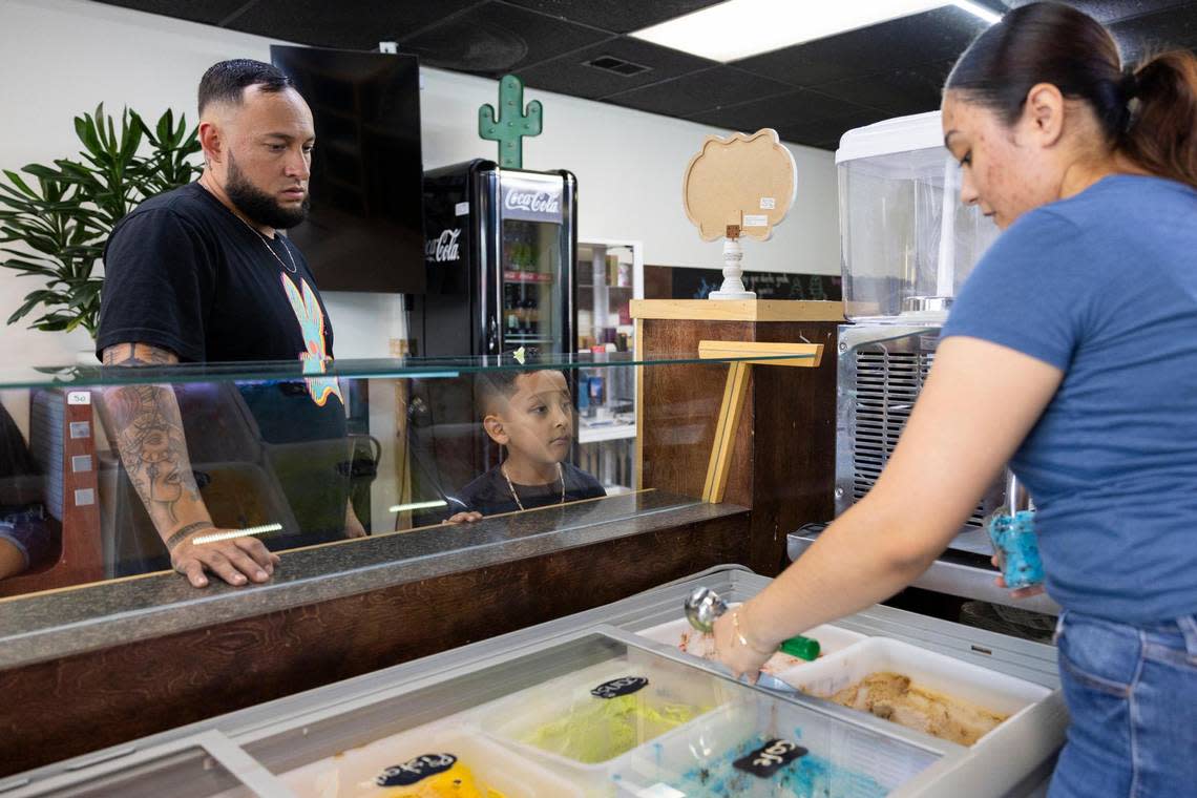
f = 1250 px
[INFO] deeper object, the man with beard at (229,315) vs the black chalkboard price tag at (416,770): The man with beard.
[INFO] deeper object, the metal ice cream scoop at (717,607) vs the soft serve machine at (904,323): The soft serve machine.
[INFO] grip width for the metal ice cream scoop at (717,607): 4.6cm.
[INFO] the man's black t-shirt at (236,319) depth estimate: 234.9cm.
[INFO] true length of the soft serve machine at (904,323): 82.2cm.
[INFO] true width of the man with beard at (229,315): 41.1cm.
